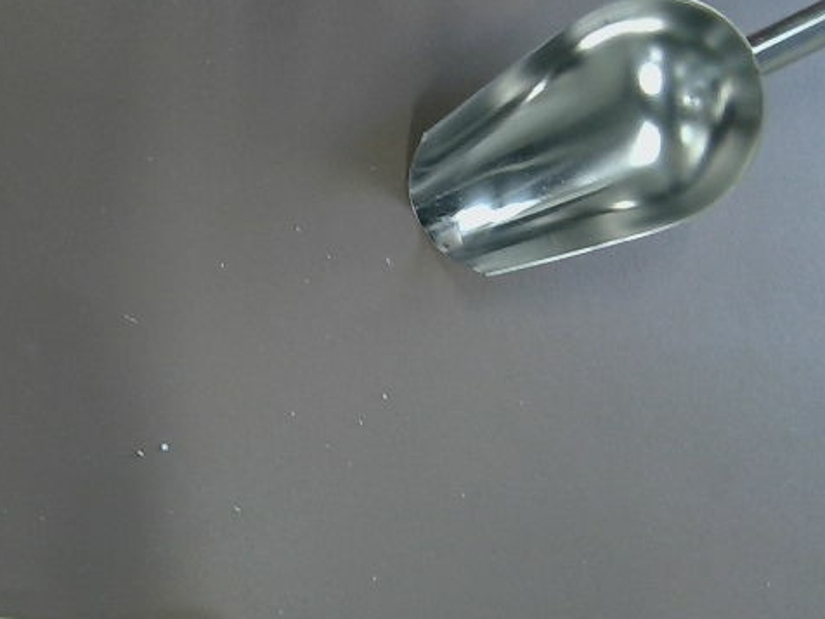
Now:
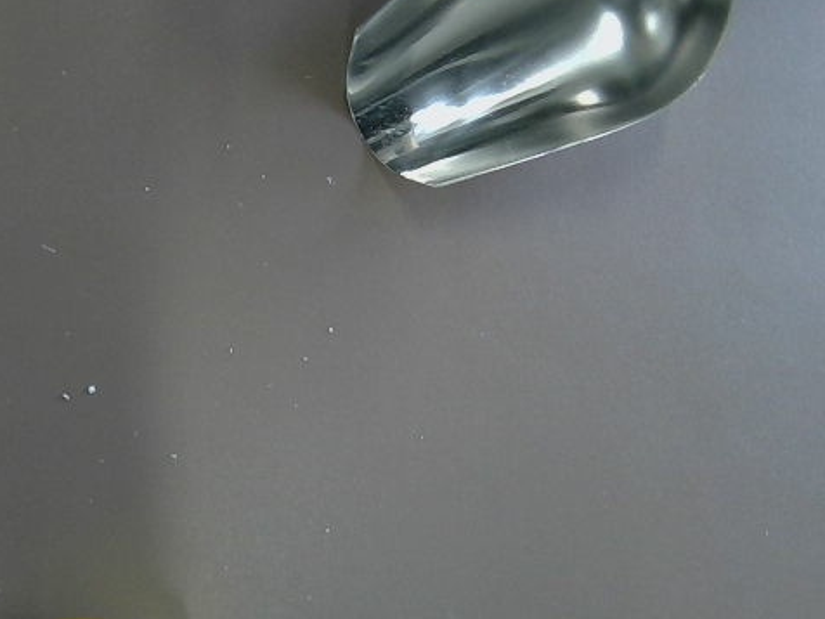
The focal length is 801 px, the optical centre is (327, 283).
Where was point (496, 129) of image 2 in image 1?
[542, 226]
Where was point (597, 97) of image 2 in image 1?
[634, 201]
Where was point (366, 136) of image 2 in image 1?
[424, 224]
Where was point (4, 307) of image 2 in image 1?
[87, 371]
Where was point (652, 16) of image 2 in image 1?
[687, 129]
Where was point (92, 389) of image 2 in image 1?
[165, 446]
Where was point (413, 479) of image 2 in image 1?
[453, 534]
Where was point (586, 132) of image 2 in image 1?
[624, 232]
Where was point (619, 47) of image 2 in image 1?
[656, 156]
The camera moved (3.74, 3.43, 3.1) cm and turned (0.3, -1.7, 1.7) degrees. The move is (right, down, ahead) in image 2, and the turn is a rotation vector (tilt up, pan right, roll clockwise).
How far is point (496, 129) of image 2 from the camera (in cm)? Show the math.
Match in image 1: (542, 226)
Lens distortion: small
Corrected for the turn = (542, 226) rotated by (-0.3, 1.7, -1.7) degrees = (566, 223)
Disparity in y = 223 − 129 = 94 px
Pixels from centre = 223 − 283 = -60 px
Depth = (focal length × move down − pixels from centre × move ahead) ÷ disparity = (801 × 3.43 − (-60) × 3.1) ÷ 94 = (2747.43 − (-186)) ÷ 94 = 2933.43 ÷ 94 = 31.2 cm
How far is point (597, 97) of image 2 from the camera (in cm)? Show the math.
Match in image 1: (634, 201)
Lens distortion: small
Corrected for the turn = (634, 201) rotated by (-0.3, 1.7, -1.7) degrees = (659, 195)
Disparity in y = 195 − 97 = 98 px
Pixels from centre = 195 − 283 = -88 px
Depth = (focal length × move down − pixels from centre × move ahead) ÷ disparity = (801 × 3.43 − (-88) × 3.1) ÷ 98 = (2747.43 − (-272.8)) ÷ 98 = 3020.23 ÷ 98 = 30.8 cm
